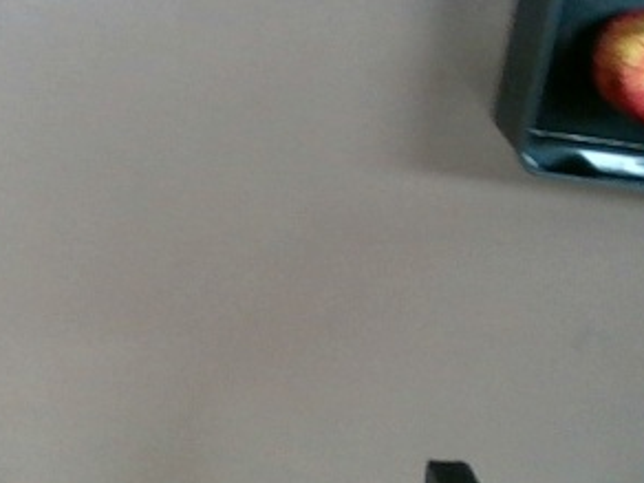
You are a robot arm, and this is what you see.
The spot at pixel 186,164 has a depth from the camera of 23.5 in.
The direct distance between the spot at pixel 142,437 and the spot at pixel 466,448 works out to 9.8 in.
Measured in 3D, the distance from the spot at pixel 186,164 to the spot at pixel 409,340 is 8.3 in.
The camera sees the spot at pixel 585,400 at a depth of 26.5 in.
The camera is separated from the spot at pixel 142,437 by 26.1 in.
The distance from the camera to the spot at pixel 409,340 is 25.6 in.
